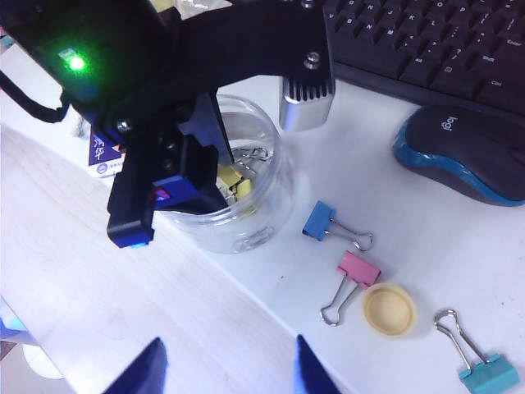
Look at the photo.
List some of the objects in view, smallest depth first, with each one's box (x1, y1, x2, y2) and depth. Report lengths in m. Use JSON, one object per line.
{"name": "blue binder clip", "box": [434, 309, 519, 394], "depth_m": 0.205}
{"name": "beige round cap", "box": [363, 283, 417, 336], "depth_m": 0.238}
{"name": "computer mouse", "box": [393, 105, 525, 206], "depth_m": 0.240}
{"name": "pink binder clip", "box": [320, 250, 381, 327], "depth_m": 0.247}
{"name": "blue binder clip", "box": [303, 201, 373, 251], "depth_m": 0.270}
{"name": "clear plastic jar", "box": [167, 95, 293, 253], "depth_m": 0.271}
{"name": "black keyboard", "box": [325, 0, 525, 125], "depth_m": 0.288}

